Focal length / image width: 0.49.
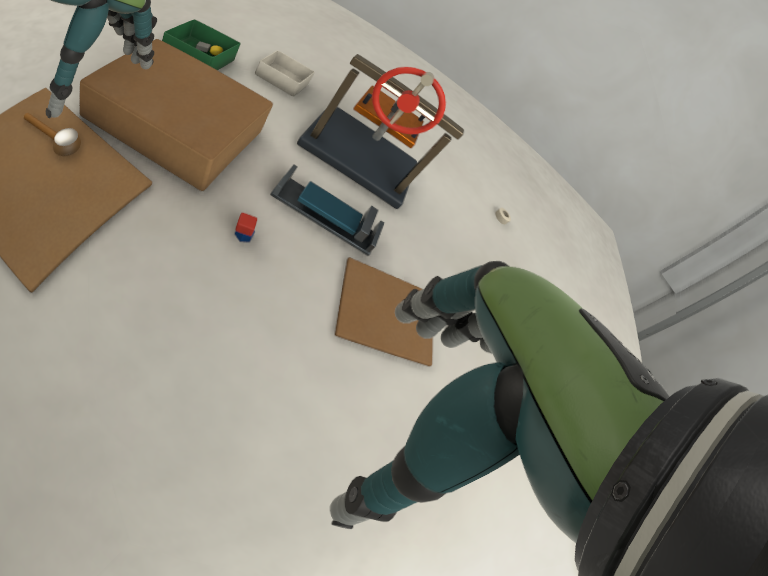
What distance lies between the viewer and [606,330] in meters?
0.098

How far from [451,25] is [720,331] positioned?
2070mm

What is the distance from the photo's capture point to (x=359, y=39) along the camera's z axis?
98.1cm

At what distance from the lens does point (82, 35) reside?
0.574 ft

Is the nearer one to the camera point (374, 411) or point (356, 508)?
point (356, 508)

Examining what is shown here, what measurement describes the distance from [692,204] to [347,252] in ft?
6.326

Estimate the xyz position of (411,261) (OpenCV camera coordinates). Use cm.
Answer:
(4.7, -4.5, 63.8)

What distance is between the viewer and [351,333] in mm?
498

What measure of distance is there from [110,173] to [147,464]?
365 mm

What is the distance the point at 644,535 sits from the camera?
42mm

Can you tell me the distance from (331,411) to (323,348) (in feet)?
0.268

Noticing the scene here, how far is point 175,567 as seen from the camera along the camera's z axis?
260 millimetres

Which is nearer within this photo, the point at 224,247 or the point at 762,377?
the point at 224,247

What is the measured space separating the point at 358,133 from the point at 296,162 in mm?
163

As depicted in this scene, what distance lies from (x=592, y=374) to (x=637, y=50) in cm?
169.9

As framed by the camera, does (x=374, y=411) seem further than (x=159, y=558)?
Yes

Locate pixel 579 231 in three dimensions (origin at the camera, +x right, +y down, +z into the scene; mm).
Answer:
(688, -199, 1195)

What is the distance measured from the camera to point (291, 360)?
1.451 feet

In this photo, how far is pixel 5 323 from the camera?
0.847ft

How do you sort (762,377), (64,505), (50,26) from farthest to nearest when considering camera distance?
(762,377), (50,26), (64,505)

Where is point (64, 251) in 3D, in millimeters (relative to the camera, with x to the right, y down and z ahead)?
(-368, -42, 324)

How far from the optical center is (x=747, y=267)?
1457 mm

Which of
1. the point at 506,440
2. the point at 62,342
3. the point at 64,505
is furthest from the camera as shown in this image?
the point at 62,342
